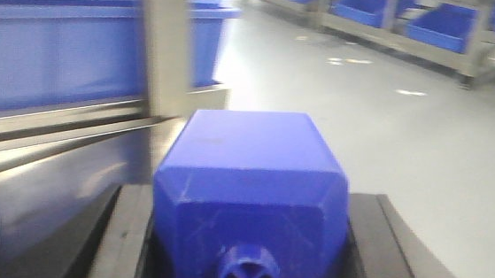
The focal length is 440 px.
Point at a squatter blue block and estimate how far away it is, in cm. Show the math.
Position in the image: (251, 184)
Endpoints: (155, 221), (345, 228)
Span in the image = √((345 − 155)² + (228 − 221)²) = 190 px
Real span ≈ 4.1 cm
Distance from the camera = focal length × real span ÷ span in the image = 440 × 4.1 ÷ 190 = 9.5 cm
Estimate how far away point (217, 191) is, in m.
0.090
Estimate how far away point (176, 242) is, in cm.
9.1
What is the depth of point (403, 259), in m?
0.086
